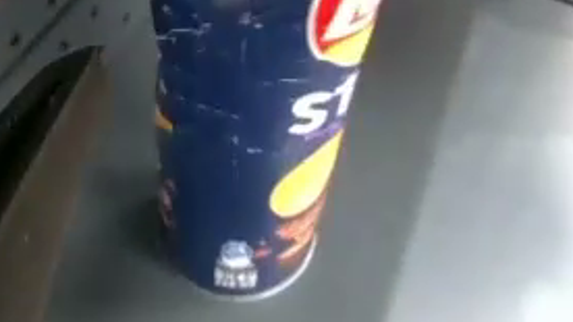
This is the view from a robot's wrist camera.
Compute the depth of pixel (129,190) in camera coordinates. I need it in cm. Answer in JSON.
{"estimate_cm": 29.1}
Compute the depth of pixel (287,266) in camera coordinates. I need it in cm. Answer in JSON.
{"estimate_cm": 26.0}
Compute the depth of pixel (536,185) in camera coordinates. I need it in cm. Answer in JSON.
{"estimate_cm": 31.6}
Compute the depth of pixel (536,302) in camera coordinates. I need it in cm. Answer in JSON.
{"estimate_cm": 28.1}
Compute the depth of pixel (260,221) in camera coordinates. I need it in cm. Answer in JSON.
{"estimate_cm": 22.2}
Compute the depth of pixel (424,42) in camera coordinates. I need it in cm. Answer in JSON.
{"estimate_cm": 36.1}
